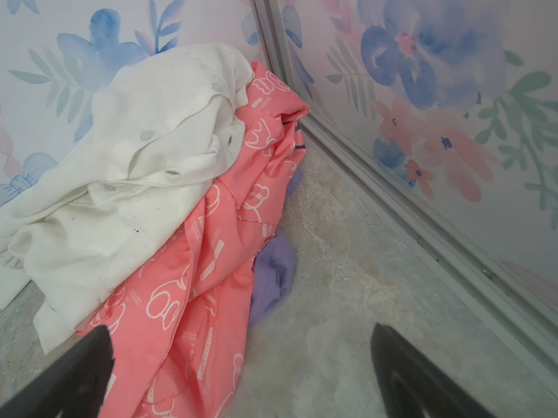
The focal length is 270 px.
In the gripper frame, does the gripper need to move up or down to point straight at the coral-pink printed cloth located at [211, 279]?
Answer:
down
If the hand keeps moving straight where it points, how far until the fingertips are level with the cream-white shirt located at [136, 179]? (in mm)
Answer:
165 millimeters
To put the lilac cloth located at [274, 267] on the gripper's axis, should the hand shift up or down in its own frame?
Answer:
down
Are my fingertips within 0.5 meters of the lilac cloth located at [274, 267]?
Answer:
yes
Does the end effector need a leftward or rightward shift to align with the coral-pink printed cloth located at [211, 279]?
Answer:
left
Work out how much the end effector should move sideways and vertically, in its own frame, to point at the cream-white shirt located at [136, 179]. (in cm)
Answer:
10.0 centimeters left / 2.0 centimeters down
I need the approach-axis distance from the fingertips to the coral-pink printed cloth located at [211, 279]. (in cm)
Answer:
13.3 centimeters
